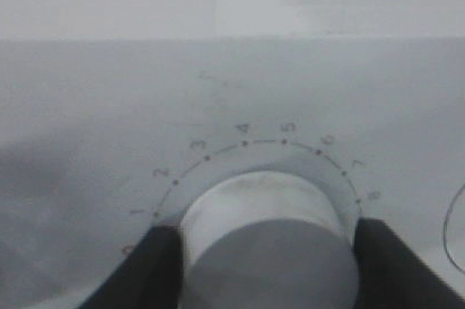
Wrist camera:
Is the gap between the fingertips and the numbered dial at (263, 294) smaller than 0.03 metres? yes
